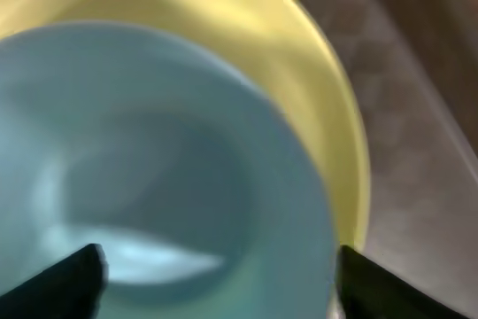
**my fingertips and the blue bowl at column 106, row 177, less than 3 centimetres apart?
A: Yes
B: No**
B: No

